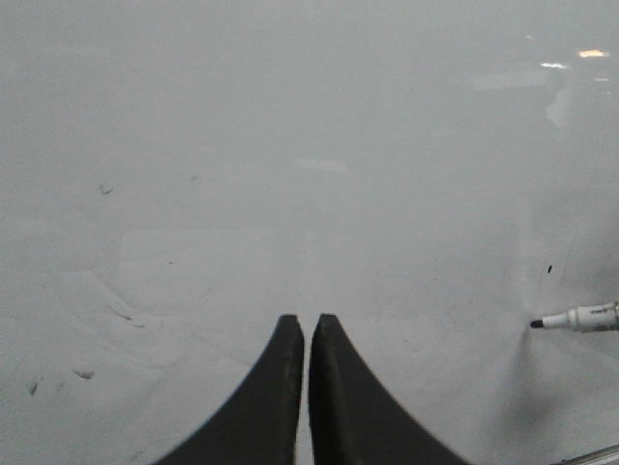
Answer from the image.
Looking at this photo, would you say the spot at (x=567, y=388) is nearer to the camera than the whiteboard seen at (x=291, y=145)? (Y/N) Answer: N
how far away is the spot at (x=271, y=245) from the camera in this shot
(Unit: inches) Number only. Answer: 8.2
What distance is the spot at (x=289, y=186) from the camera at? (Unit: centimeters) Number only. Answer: 20.4
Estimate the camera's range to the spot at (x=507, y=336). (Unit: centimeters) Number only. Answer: 28.6
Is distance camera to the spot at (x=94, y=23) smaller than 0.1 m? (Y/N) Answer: N
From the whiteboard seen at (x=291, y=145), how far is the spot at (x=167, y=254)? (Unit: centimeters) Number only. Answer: 6.7
